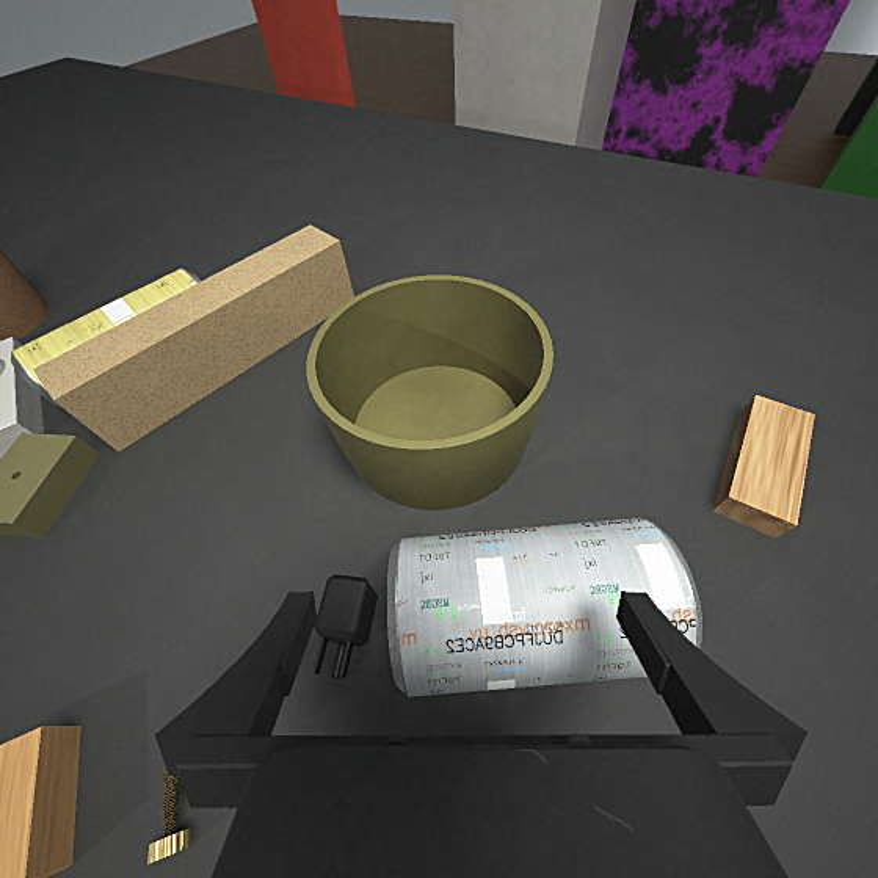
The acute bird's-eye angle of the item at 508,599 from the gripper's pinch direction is 4°.
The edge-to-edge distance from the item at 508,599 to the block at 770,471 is 0.065 m.
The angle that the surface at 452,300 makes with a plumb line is 2°.
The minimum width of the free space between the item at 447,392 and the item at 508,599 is 0.029 m.
